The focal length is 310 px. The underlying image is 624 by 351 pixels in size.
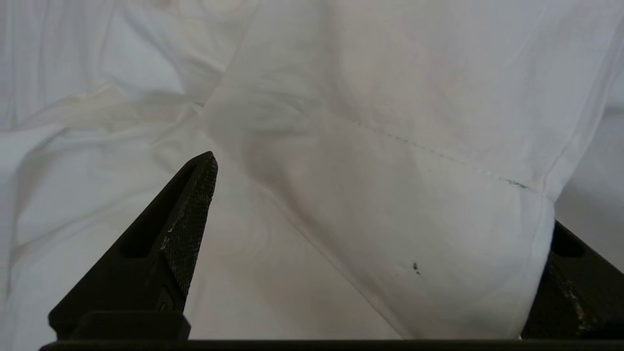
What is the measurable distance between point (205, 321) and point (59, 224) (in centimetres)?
13.9

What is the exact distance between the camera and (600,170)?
0.562 ft

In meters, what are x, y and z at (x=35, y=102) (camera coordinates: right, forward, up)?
(-0.447, 0.503, 0.120)

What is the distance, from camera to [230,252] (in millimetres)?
189

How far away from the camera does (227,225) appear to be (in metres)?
0.20

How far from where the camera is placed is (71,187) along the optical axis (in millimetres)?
226

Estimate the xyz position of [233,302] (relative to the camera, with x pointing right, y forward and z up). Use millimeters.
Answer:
(-45, 176, -70)

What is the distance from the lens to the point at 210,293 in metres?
0.18

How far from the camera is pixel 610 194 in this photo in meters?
0.17

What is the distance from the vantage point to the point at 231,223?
19.4 cm

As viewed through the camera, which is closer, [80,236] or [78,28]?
[80,236]

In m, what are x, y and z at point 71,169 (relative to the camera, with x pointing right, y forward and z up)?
(-0.175, 0.226, 0.006)

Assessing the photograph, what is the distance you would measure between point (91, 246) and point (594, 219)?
309 mm

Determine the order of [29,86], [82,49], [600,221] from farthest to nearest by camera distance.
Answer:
[29,86], [82,49], [600,221]

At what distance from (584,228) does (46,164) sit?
13.53 inches

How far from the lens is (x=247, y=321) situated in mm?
168

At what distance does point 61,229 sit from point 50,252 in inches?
0.74

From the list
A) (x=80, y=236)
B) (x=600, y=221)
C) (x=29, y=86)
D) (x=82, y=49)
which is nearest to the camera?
(x=600, y=221)

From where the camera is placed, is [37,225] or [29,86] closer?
[37,225]

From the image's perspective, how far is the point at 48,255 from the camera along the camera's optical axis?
0.23 metres

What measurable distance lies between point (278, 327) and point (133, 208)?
136 millimetres

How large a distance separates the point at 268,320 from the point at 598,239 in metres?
0.18
